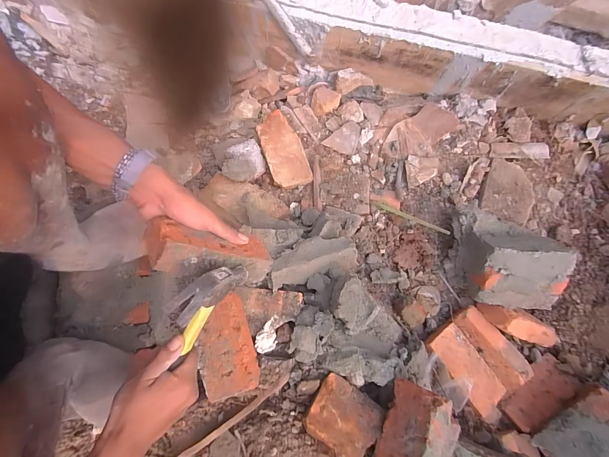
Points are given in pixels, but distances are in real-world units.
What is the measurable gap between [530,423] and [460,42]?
0.81 meters

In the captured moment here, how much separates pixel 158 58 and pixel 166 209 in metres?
0.67

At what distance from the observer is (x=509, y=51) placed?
664 mm

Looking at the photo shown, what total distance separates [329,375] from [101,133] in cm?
46.9

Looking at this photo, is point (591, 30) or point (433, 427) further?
point (591, 30)

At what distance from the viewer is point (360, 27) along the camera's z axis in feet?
2.15

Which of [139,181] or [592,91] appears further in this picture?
[592,91]

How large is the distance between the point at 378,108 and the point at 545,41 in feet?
1.25

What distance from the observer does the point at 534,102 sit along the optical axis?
73.9 centimetres

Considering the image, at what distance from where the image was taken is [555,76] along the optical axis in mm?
651

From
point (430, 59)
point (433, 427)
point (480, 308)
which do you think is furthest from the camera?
point (430, 59)

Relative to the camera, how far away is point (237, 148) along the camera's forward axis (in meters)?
0.67

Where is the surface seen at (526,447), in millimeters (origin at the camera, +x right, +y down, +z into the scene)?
(419, 412, 564)

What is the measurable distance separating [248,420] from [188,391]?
0.20m

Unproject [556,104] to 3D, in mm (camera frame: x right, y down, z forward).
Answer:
(612, -301, 727)

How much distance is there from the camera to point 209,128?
2.526 ft

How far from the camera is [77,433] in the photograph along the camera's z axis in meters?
0.54

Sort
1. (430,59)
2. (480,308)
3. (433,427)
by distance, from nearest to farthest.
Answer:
(433,427)
(480,308)
(430,59)

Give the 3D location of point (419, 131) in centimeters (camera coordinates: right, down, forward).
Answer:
(28.5, -24.0, 74.0)

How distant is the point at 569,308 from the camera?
0.64 meters

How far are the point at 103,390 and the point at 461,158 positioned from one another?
84.4cm

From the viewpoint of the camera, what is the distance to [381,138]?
29.67 inches

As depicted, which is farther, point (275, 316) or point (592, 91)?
point (592, 91)
